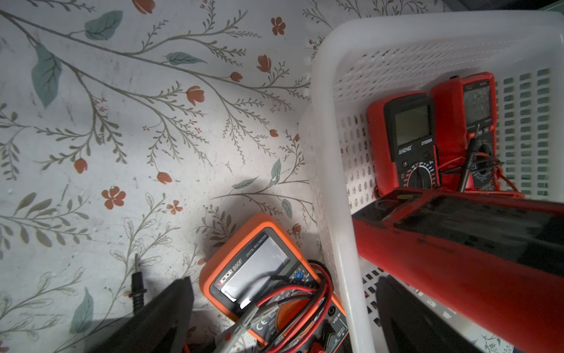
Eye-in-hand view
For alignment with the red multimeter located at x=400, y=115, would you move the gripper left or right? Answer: Right.
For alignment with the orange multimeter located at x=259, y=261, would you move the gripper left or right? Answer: Left.
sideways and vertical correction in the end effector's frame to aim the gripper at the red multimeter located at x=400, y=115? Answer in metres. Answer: 0.134 m to the right, 0.044 m up.
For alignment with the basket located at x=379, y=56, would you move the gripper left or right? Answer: Right.
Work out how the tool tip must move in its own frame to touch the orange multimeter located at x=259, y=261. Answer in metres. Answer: 0.019 m to the left, 0.051 m down, 0.059 m forward.
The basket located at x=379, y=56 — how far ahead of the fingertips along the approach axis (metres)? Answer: Roughly 0.098 m.
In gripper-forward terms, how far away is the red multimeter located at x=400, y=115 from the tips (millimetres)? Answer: Roughly 165 mm.
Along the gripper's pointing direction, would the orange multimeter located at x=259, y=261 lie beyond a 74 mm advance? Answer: No.
